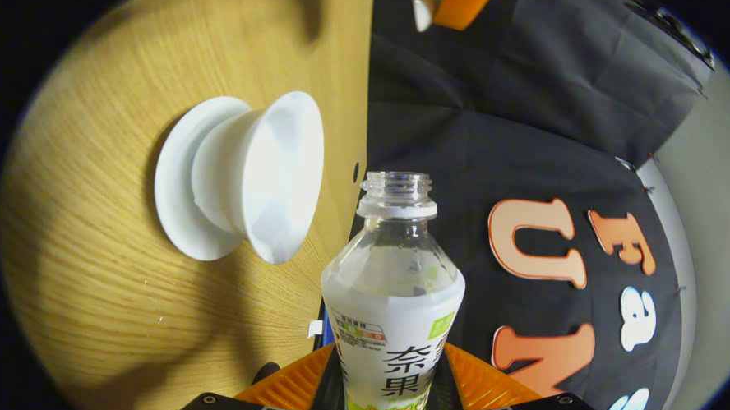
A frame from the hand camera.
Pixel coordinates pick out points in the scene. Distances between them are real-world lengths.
<question>How far is pixel 530,89 located from pixel 501,280? Roughly is fine.</question>
<answer>Approximately 69 centimeters.</answer>
<question>I need the actual distance from pixel 487,113 to pixel 532,361, not the on-screen one. Roughly is fine.</question>
<answer>Approximately 78 centimeters.</answer>
<question>dist pixel 464,309 to pixel 371,104? Roughly is fine.</question>
<answer>Approximately 67 centimeters.</answer>
<question>Given 100 centimeters, is pixel 530,89 nearer the camera than that?</question>
<answer>Yes.</answer>
<question>Tell me the distance from the viewpoint to pixel 464,309. Roughly is fine.</question>
<answer>Approximately 48 centimeters.</answer>
<question>At what distance from the camera does pixel 487,113 appear? Roughly is fine.</question>
<answer>Approximately 72 centimeters.</answer>
